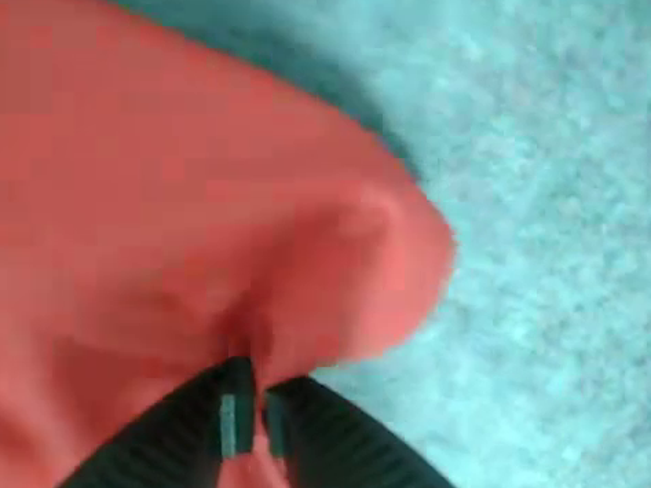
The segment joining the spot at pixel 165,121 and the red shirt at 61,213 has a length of 28mm.
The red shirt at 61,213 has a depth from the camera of 119mm.
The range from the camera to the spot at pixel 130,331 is 133mm.
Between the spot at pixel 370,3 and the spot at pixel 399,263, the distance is 50mm.
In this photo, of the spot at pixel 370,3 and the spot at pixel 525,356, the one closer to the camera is the spot at pixel 370,3.
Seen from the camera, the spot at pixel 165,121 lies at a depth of 114mm.
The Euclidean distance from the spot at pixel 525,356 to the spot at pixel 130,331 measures 97mm.
